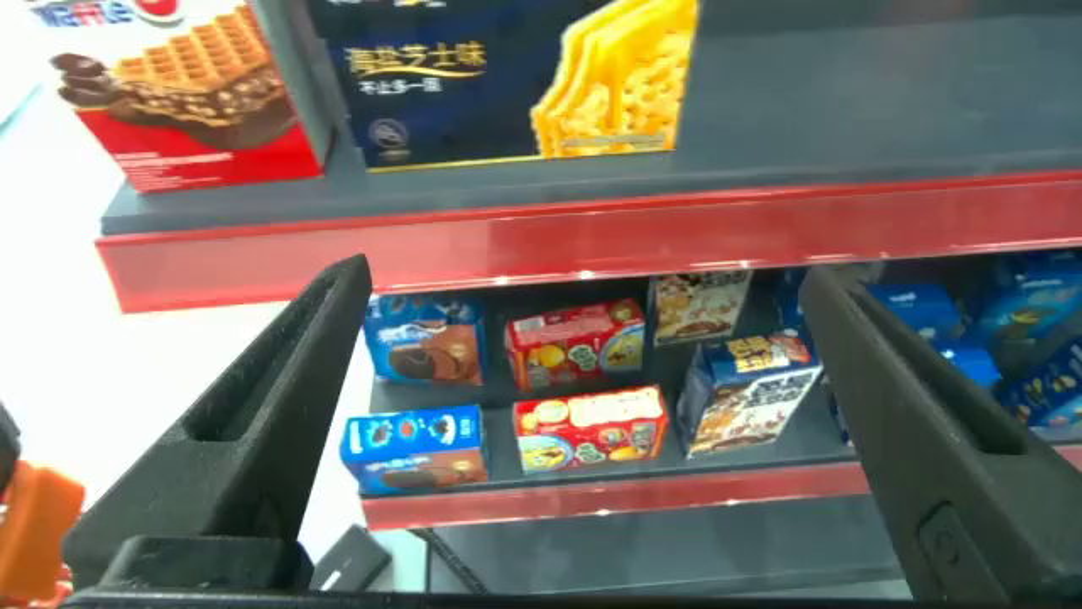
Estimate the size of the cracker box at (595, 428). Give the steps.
True size ≈ 15.6 cm
Edges: (518, 438), (667, 420)
Apparent size = √((667 − 518)² + (438 − 420)²) = 150 px
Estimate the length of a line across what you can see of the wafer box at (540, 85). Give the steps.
True size ≈ 15.2 cm
Edges: (342, 85), (685, 85)
Apparent size = 685 − 342 = 343 px
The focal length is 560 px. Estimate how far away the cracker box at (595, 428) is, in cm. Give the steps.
Depth = focal length × true size ÷ apparent size = 560 × 15.6 ÷ 150 = 58.2 cm
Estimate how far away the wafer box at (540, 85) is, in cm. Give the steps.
Depth = focal length × true size ÷ apparent size = 560 × 15.2 ÷ 343 = 24.8 cm
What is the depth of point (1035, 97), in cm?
31.5
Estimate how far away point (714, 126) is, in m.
0.305
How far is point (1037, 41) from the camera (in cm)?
35.1
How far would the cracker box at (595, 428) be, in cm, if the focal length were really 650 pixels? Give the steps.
Depth = focal length × true size ÷ apparent size = 650 × 15.6 ÷ 150 = 67.6 cm
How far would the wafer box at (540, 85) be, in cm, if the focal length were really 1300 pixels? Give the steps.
Depth = focal length × true size ÷ apparent size = 1300 × 15.2 ÷ 343 = 57.6 cm
